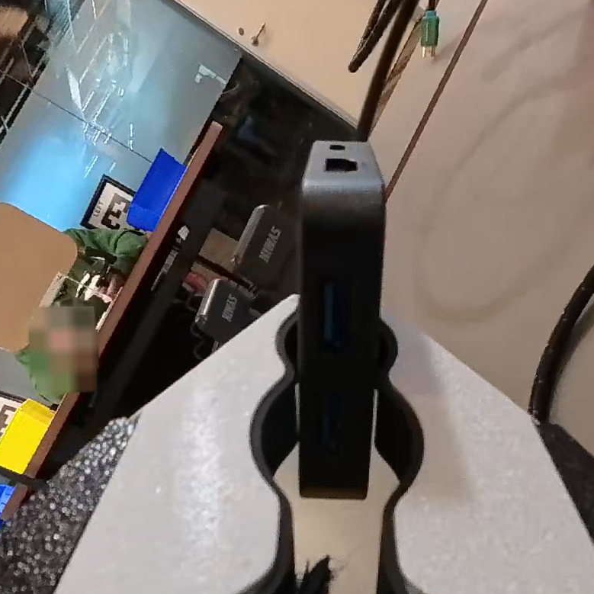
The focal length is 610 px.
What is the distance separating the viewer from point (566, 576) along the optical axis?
0.067m

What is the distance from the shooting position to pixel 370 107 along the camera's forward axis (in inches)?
18.04

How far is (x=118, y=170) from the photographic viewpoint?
3.959 meters

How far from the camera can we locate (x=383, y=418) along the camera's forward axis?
103mm

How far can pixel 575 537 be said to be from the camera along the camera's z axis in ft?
0.235

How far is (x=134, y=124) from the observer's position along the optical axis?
402.0 cm

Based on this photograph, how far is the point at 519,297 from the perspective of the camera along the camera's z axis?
28.7 centimetres
